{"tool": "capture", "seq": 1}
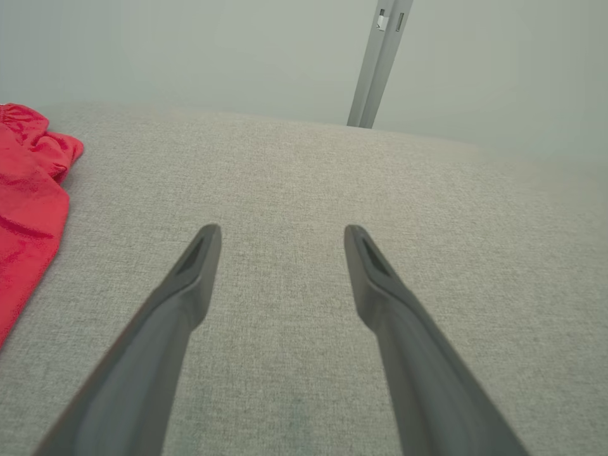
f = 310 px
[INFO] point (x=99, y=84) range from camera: 0.625m
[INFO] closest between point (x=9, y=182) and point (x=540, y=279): point (x=9, y=182)
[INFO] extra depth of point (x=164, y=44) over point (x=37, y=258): 0.419m
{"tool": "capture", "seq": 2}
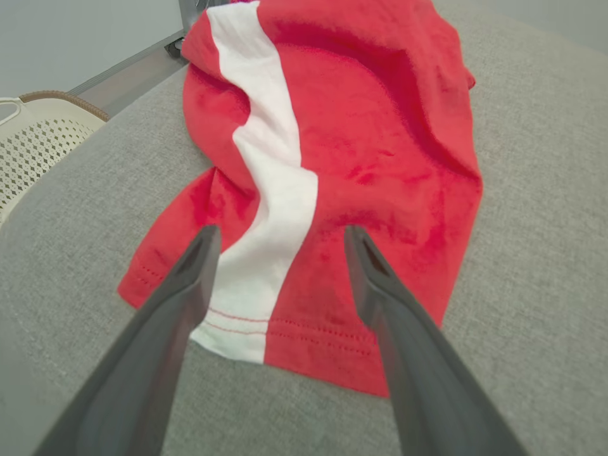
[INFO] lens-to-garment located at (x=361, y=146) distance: 0.168m
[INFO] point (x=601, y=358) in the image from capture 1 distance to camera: 0.204m
